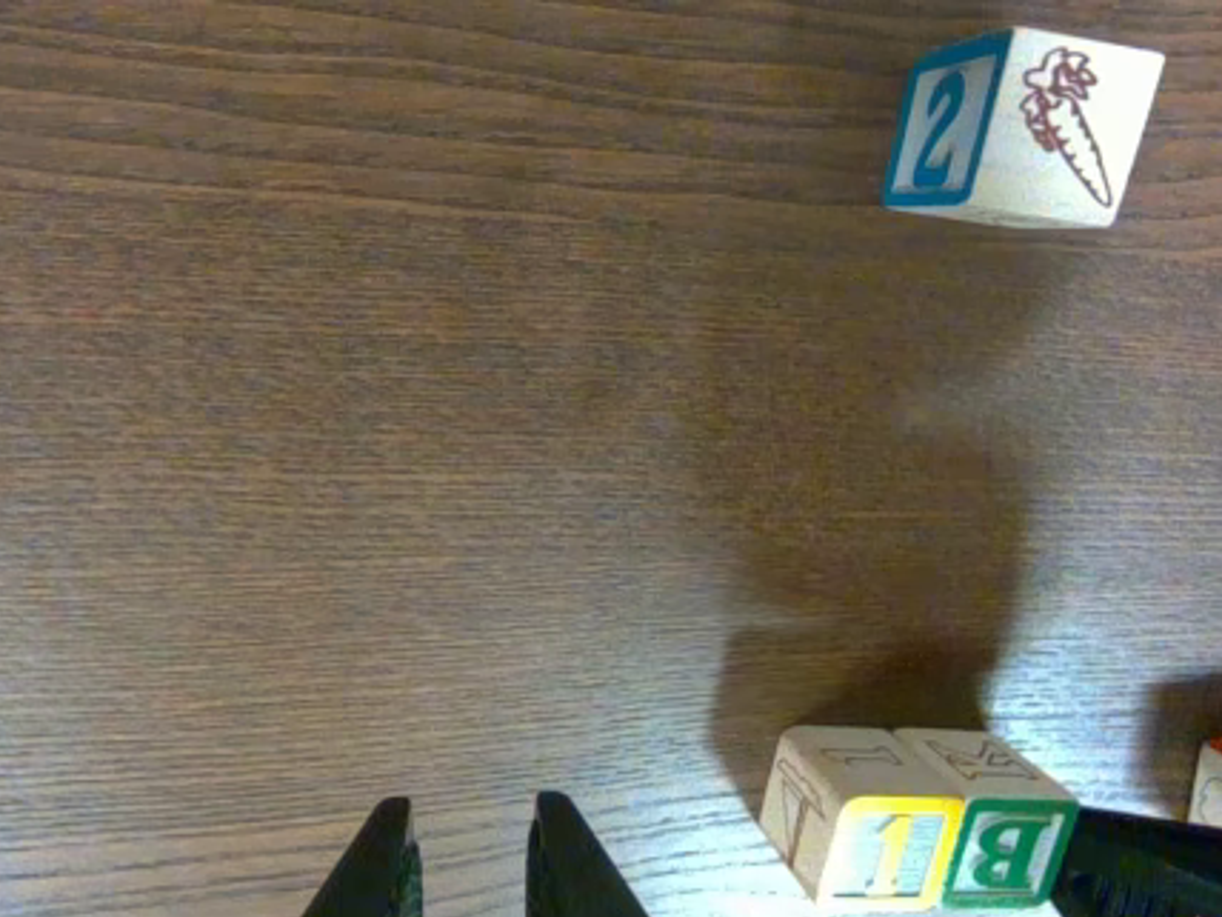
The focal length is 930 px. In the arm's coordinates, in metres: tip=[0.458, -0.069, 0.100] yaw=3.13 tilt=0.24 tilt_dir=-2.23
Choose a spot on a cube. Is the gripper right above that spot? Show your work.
Cube: pixel (1029, 98)
Spot straight below the gripper: (406, 539)
Offset right in the picture ≈ 0.107 m
Offset up in the picture ≈ 0.086 m
Picture right, in the arm's axes = (cos(yaw), sin(yaw)) = (cos(3.13), sin(3.13)) = (-1.000, 0.012)
Picture up, in the arm's axes = (-sin(yaw), cos(yaw)) = (-0.012, -1.000)
Move = offset right · picture right + offset up · picture up = 0.107 · (-1.000, 0.012) + 0.086 · (-0.012, -1.000) = (-0.108, -0.085) m
Target = tip + move = (0.458, -0.069) + (-0.108, -0.085) = (0.350, -0.154) m
Length of the move = √((-0.108)² + (-0.085)²) = 0.137 m
Lined up (within 0.02 m)? 0.137 ≥ 0.02, so no
